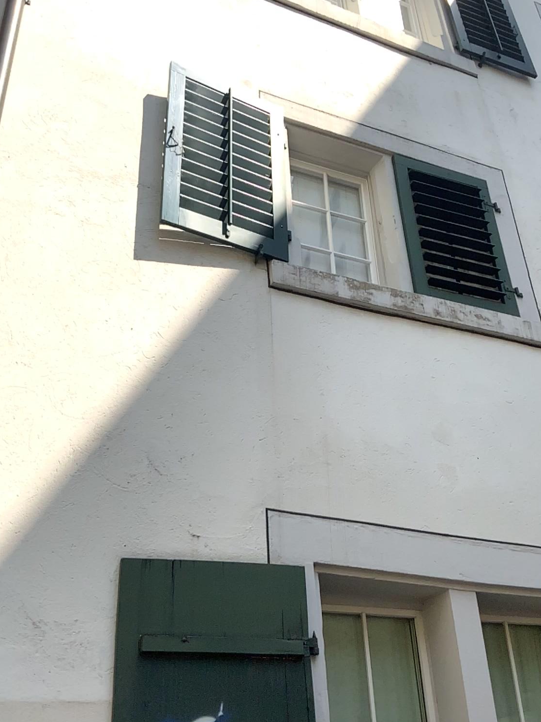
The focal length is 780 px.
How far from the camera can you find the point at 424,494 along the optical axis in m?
3.71

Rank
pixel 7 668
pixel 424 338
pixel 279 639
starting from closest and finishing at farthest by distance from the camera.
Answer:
1. pixel 7 668
2. pixel 279 639
3. pixel 424 338

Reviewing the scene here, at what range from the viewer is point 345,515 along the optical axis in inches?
137

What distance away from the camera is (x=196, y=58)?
477 cm

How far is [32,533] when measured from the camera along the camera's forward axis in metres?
2.90

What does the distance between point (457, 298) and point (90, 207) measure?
2.26m

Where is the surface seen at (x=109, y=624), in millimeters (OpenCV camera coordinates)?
(-591, 966, 2838)

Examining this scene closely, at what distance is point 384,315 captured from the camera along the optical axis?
4.22 m

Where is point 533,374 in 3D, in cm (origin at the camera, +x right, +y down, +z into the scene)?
(153, 8, 447)

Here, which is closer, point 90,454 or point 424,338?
point 90,454

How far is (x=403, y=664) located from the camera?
363cm

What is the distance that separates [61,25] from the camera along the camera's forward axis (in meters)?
4.29

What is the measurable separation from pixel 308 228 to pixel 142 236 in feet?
4.41

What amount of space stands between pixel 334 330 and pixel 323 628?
147 cm

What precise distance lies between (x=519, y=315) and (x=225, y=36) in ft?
8.39

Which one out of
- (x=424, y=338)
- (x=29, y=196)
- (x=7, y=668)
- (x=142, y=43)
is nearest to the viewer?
(x=7, y=668)

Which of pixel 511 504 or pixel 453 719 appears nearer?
pixel 453 719

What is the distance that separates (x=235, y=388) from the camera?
3611 millimetres

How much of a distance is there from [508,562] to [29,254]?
267cm

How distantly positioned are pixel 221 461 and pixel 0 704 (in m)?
1.27

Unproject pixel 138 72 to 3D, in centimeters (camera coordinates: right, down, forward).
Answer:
(-75, -164, 446)

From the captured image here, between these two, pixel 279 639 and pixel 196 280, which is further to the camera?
pixel 196 280

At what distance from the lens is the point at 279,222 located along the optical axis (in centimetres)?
468
